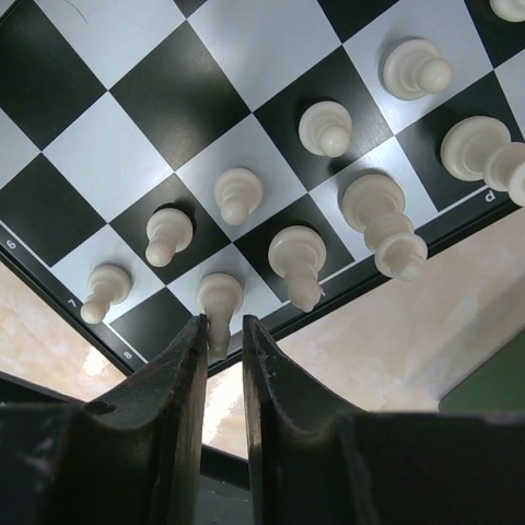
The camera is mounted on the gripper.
What's the distance from the claw tips to the board at [55, 120] in centimetres?
=> Approximately 8.6 cm
